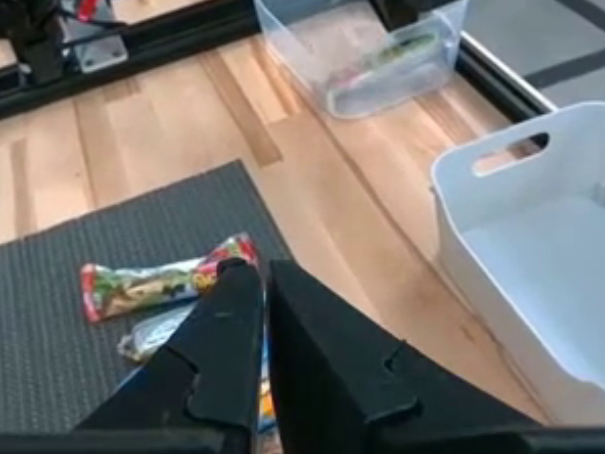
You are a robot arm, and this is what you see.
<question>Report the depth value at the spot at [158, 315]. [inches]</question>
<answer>17.6</answer>
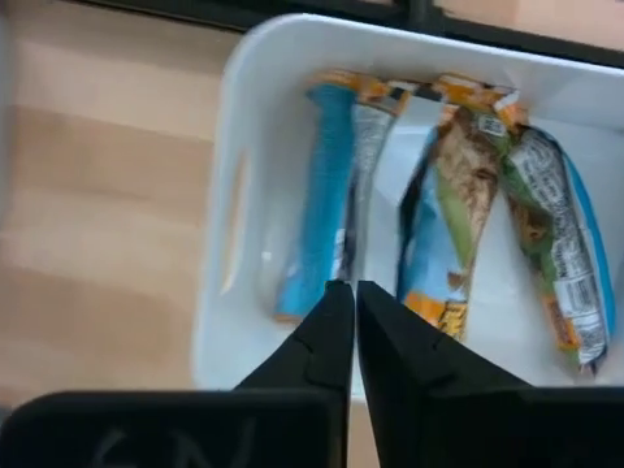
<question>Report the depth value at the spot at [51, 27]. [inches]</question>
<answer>8.2</answer>
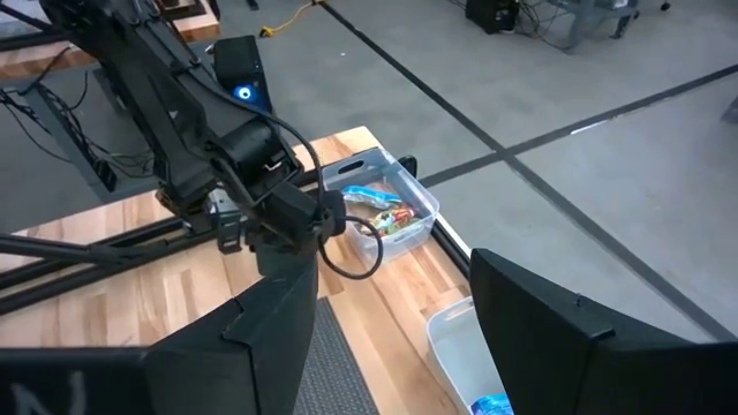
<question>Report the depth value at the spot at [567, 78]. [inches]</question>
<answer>107.3</answer>
